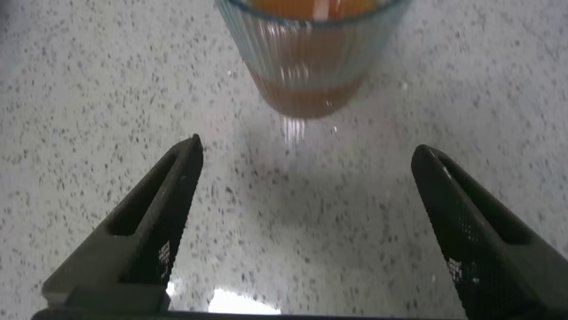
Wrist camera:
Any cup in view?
Yes

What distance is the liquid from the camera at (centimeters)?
13.9 cm

